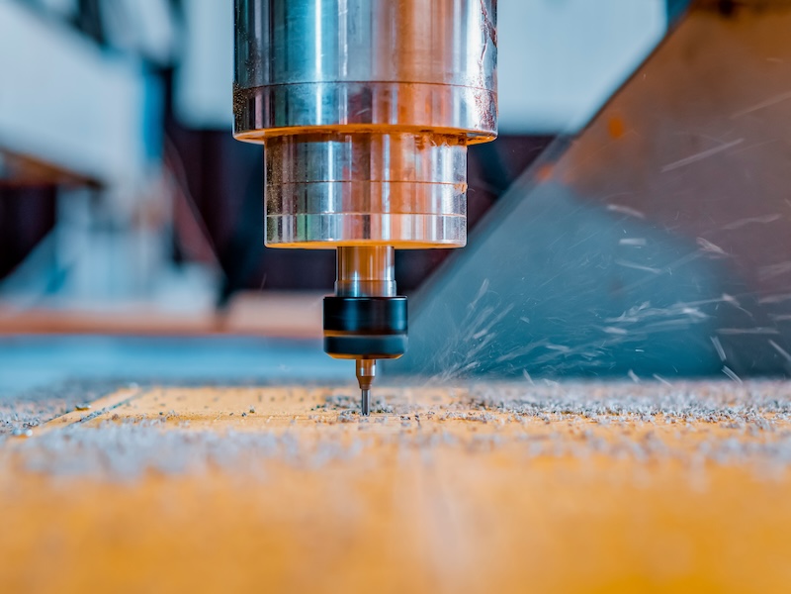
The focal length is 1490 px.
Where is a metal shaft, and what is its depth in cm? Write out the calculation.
Pixel: (365, 283)
Edges: (365, 247), (365, 414)
Apparent size = 414 - 247 = 167 px
Actual size ~ 6.5 cm
Depth = focal length * actual size / apparent size = 1490 * 6.5 / 167 = 58.0 cm
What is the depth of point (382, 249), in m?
0.581
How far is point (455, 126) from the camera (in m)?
0.569
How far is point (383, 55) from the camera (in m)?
0.559
